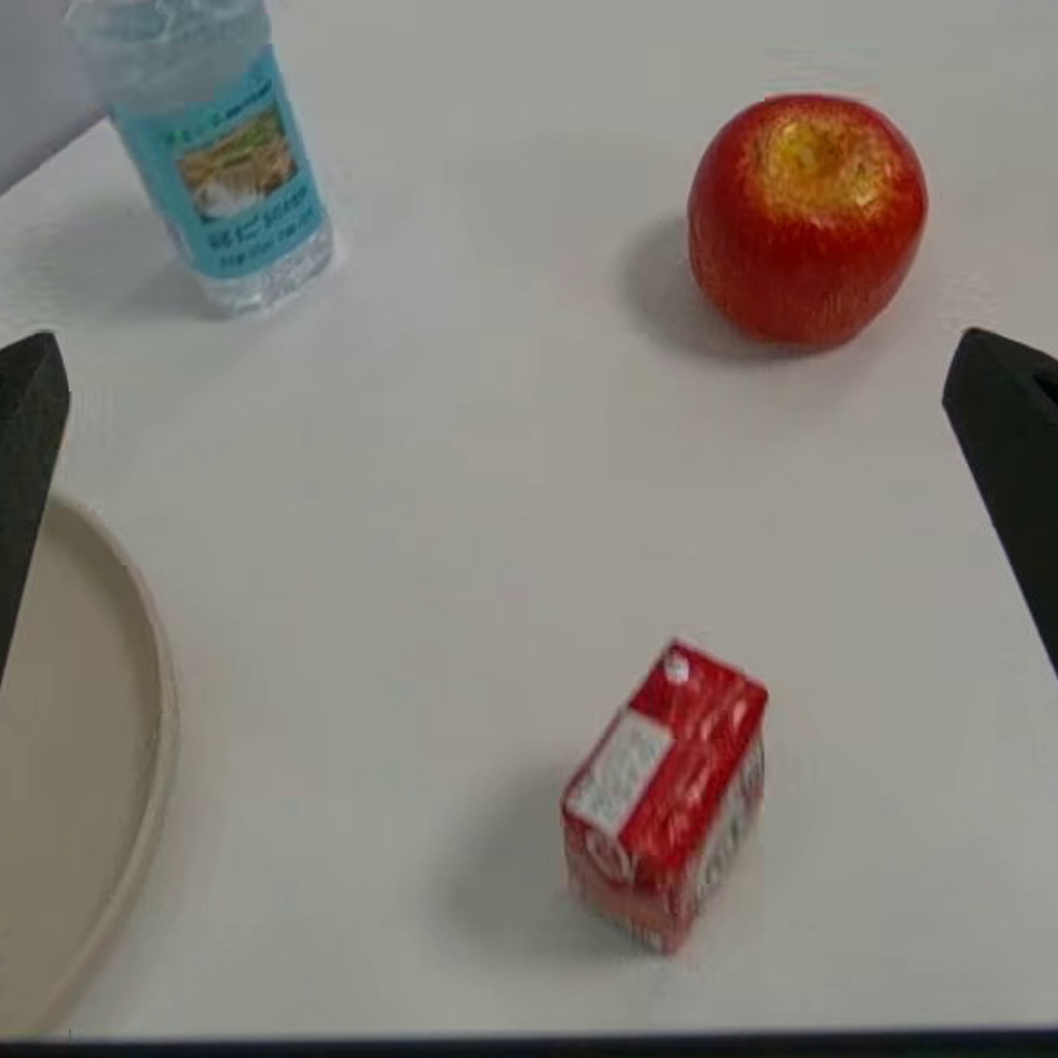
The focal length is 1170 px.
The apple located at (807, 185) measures 7 centimeters across.
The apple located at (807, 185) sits 37 centimeters from the camera.
